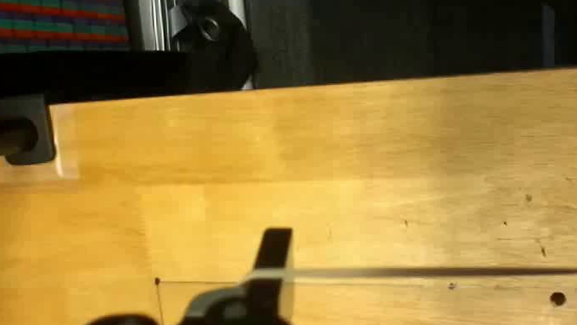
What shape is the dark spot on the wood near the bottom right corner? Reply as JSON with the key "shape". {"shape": "round"}
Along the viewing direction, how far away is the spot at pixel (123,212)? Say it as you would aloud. fifty centimetres
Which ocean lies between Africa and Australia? The Indian Ocean
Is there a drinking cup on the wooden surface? No, there is no cup in view on the wooden surface.
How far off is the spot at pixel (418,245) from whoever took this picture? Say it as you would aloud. forty-two centimetres
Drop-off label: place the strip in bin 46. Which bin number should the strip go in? Bin 46
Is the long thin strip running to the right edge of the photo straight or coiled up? The strip is straight.
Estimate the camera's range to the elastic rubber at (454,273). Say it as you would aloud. forty-one centimetres
